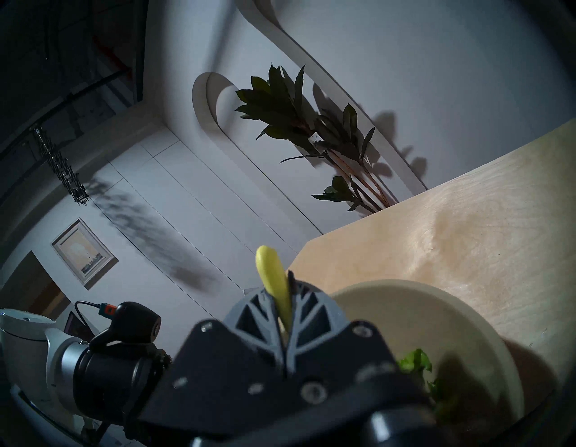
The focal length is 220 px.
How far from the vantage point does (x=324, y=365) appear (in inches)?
2.45

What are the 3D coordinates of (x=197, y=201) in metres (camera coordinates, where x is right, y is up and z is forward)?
(-0.990, 0.241, 2.431)

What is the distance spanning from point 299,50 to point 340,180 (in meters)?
0.912

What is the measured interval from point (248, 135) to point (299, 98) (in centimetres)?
104.9

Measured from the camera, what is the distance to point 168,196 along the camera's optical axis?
2.305 meters

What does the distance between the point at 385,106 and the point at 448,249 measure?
137.2 centimetres

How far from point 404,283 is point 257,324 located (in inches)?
4.03

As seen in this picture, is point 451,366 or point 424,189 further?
point 424,189

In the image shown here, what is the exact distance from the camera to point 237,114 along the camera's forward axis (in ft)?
6.810

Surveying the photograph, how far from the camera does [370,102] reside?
52.57 inches

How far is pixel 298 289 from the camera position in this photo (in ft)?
0.335

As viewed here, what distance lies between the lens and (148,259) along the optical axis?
2.056 metres

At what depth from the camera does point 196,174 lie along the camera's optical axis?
2.515 metres

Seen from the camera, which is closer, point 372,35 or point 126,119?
point 372,35

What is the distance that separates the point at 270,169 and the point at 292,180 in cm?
28.9

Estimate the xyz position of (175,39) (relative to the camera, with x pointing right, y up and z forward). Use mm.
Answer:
(-938, 1563, 1580)

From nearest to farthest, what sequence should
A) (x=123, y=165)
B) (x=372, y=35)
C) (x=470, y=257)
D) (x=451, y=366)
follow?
(x=451, y=366)
(x=470, y=257)
(x=372, y=35)
(x=123, y=165)

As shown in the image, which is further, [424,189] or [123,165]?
[123,165]

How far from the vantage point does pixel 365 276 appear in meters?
0.348

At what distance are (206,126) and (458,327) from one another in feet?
8.469

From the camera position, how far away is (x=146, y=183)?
2233 mm

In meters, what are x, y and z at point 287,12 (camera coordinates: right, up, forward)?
(0.019, 1.353, 1.195)

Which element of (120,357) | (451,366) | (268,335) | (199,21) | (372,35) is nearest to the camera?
(268,335)
